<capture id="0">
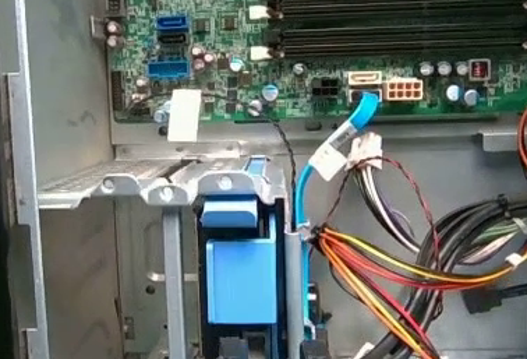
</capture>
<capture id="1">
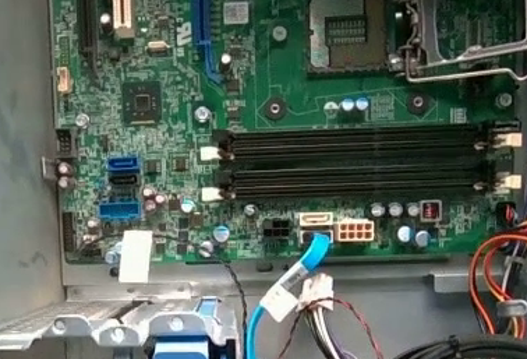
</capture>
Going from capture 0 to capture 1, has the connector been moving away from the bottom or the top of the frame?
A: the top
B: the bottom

A

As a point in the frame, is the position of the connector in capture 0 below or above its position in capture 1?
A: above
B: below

A

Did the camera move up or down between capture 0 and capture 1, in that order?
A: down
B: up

B

